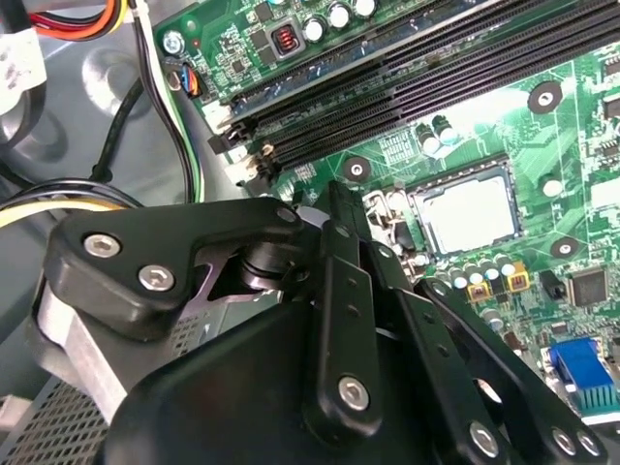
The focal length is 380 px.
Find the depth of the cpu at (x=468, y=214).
166 mm
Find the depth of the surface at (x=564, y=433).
81 mm
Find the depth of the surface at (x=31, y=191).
119 mm
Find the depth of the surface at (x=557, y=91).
141 mm
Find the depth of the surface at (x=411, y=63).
138 mm
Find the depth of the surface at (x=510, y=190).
160 mm
